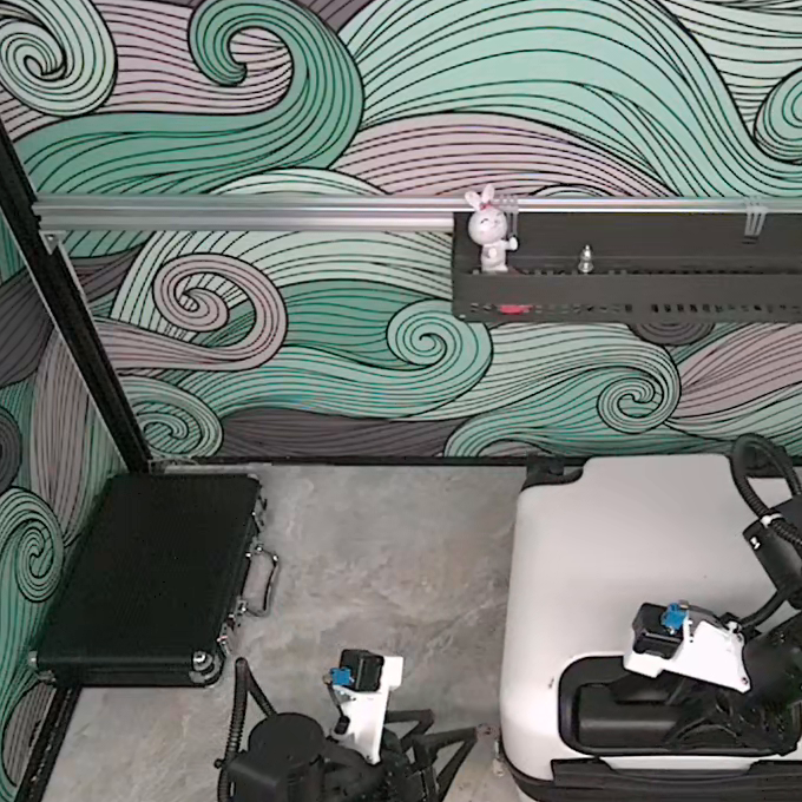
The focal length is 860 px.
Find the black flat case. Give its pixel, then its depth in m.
(156, 571), 1.049 m
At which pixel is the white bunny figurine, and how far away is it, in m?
(487, 224), 0.898 m
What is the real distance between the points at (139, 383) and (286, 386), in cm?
20.0
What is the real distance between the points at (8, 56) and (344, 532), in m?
0.632
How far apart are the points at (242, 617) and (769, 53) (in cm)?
84.9
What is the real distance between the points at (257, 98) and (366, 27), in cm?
14.2
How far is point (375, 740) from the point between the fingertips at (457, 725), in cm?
10.8
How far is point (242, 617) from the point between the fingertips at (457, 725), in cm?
37.4
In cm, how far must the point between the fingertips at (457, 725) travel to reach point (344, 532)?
43.4
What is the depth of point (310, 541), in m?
1.148
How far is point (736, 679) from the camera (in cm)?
63.3
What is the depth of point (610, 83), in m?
0.879
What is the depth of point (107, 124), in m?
0.913
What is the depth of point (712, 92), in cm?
88.9
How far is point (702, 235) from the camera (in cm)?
97.2
